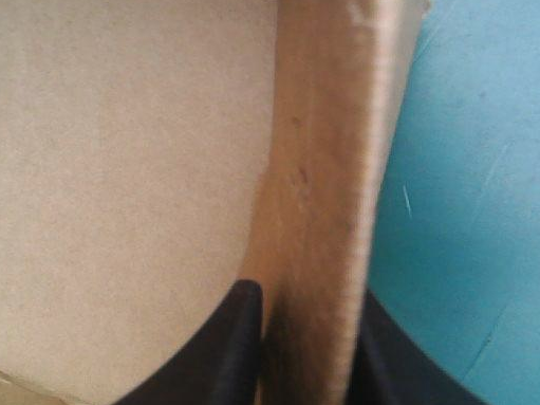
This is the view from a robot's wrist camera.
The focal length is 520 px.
- range to the box at pixel (94,164): 19.9cm
- closer to viewer the teal-green cover at pixel (506,164) vs the surface at (358,299): the surface at (358,299)
- more remote of the surface at (390,242) and the surface at (208,331): the surface at (390,242)
